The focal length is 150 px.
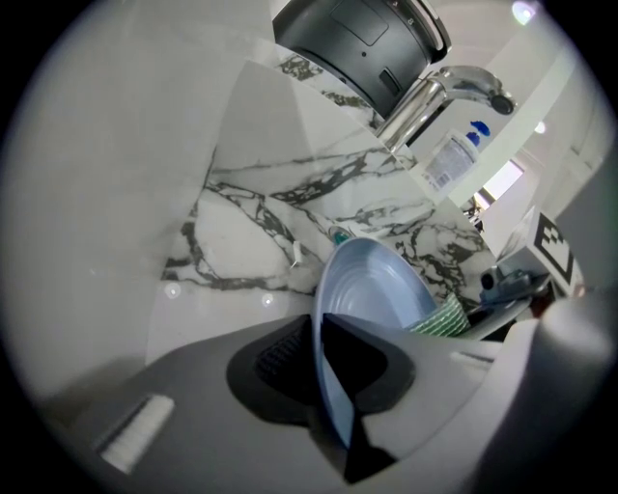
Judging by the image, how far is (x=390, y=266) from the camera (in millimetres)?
208

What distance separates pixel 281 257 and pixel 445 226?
330 millimetres

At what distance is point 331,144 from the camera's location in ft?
0.455

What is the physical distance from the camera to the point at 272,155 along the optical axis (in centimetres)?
14.0

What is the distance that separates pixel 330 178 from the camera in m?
0.175

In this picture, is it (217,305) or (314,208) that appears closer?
(217,305)

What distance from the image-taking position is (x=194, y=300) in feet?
0.247

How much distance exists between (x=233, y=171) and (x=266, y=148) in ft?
0.156

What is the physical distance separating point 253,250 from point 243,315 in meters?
0.057

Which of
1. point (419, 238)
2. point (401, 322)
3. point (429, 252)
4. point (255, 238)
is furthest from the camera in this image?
point (419, 238)

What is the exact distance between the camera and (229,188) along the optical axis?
150 mm

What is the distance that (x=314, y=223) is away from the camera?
201 mm

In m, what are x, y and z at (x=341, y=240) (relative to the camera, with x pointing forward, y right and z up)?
(0.216, 0.045, 0.007)

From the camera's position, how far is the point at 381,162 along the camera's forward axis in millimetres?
162

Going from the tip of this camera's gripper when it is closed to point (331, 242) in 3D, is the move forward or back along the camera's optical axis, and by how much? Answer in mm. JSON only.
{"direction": "forward", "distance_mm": 86}

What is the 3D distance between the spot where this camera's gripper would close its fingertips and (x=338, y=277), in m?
0.045

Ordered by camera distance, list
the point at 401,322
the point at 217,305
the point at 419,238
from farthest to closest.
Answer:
the point at 419,238 > the point at 401,322 > the point at 217,305

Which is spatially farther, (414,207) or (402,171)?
(414,207)

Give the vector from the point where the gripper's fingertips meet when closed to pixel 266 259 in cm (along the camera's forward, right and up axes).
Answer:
(1.6, -4.8, 4.1)

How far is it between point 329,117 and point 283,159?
0.066 metres

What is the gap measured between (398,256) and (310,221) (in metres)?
0.145

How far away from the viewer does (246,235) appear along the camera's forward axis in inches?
5.04

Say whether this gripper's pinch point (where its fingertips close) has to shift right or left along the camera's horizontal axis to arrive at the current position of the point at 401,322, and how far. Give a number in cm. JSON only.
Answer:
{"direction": "right", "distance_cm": 11.2}

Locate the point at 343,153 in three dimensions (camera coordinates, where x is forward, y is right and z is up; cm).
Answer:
(14.9, 3.6, 10.5)

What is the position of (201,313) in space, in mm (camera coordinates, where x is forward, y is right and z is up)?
(74, -70, -43)

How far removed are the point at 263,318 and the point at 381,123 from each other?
0.289 m

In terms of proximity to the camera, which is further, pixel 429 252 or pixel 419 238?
pixel 419 238
